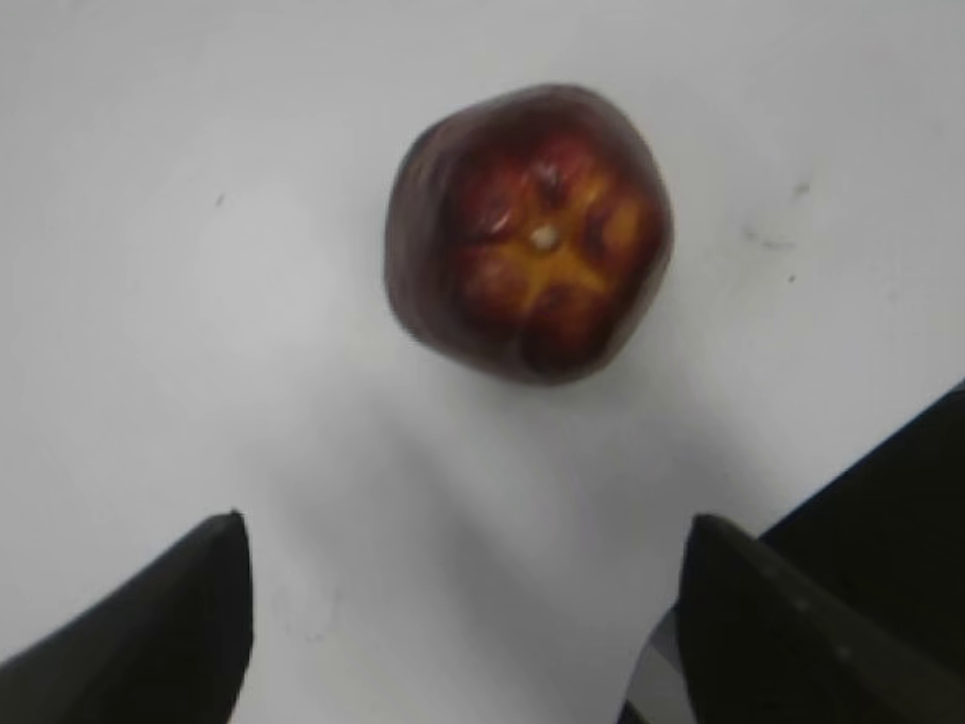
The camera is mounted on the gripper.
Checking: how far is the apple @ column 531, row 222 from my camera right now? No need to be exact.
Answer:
around 6 inches
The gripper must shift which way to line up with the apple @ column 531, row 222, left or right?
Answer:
right
